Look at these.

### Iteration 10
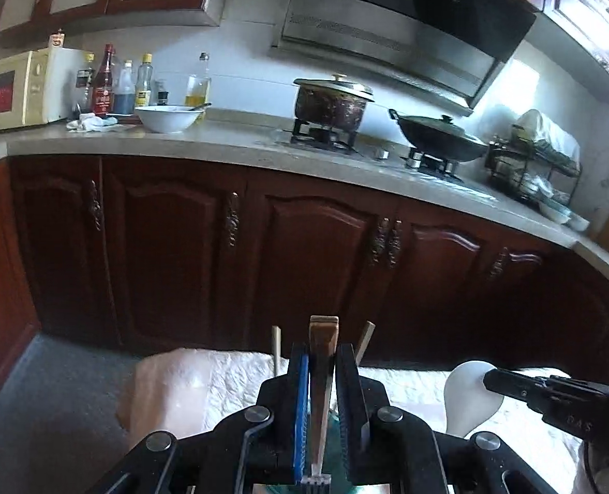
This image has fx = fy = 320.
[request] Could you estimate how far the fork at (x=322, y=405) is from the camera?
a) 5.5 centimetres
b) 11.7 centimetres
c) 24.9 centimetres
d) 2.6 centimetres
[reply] b
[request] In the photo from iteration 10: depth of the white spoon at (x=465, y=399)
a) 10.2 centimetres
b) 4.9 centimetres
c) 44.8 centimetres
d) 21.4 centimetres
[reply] d

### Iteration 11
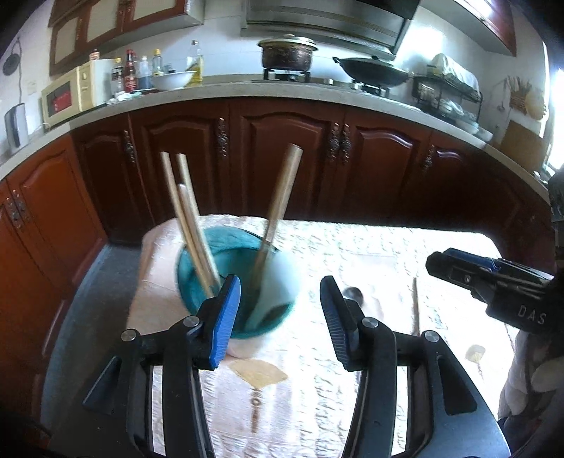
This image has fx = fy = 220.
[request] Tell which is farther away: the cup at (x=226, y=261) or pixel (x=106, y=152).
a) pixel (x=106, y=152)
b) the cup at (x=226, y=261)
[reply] a
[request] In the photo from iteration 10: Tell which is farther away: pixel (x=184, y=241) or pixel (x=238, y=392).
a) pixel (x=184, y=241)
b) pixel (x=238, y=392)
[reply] a
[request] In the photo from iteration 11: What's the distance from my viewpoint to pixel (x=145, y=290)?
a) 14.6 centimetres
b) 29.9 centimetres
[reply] b
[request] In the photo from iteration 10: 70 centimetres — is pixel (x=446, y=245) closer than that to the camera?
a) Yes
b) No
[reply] b
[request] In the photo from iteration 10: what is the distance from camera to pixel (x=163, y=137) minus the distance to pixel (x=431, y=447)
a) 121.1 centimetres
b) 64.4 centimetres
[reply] b
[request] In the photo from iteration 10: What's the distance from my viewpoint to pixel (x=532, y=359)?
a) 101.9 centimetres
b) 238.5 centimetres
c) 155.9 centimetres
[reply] a
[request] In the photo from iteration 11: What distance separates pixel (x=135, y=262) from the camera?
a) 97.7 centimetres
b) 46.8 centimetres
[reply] a
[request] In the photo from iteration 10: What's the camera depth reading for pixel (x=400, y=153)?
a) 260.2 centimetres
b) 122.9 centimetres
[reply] b
